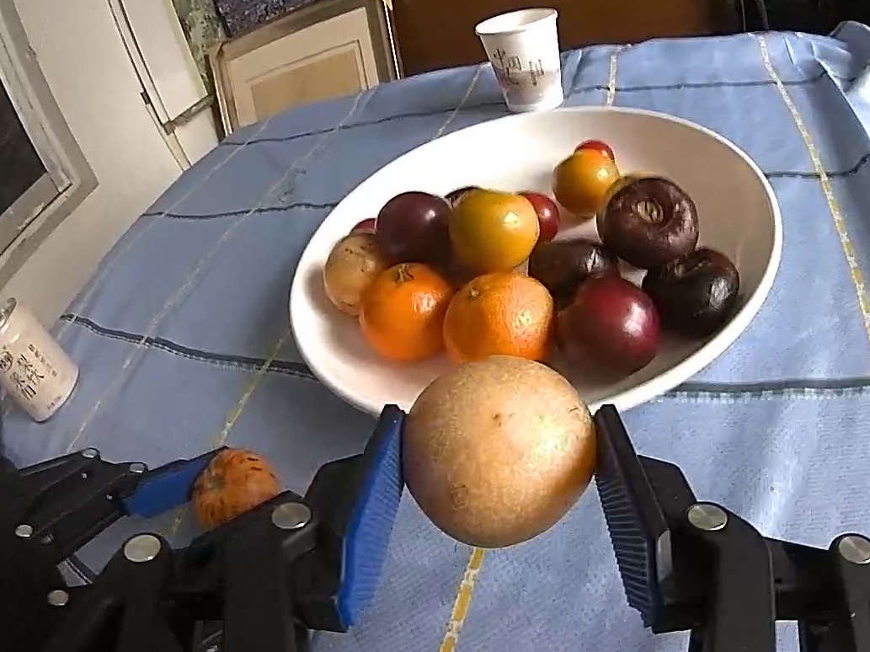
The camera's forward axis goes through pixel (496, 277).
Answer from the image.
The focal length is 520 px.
Give me the signed offset of the paper cup from the camera along each of the axes x right, y down, z forward, in m. (0.018, -0.197, 0.420)
